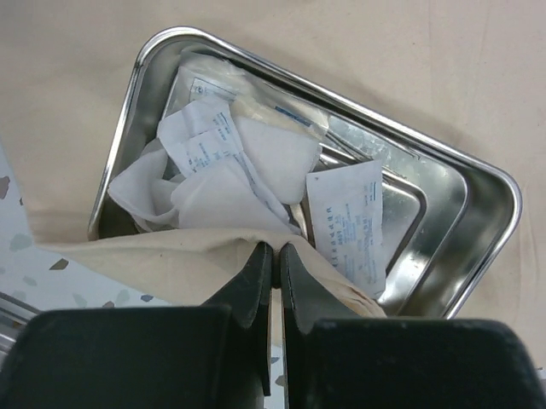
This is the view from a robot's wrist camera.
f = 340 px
the surface at (355, 127) depth estimate - 23 centimetres
deeper object, the surface at (400, 279) vs the surface at (345, 352) - the surface at (400, 279)
distance camera to the surface at (358, 119) - 22 centimetres
